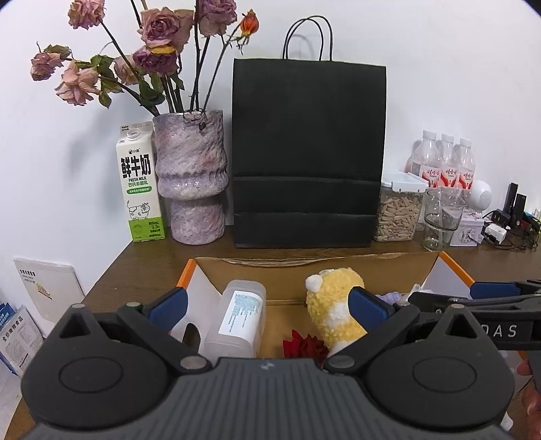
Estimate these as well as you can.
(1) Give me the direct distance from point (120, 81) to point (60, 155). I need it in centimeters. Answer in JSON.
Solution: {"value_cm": 33.2}
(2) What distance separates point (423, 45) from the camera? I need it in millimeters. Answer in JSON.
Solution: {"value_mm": 375}
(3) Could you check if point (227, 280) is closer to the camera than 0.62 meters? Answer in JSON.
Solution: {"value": true}
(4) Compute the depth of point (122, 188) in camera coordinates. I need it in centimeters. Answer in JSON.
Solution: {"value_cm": 42.0}
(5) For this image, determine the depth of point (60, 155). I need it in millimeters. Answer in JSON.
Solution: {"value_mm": 486}
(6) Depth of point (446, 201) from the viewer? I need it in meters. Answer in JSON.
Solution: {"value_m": 0.446}
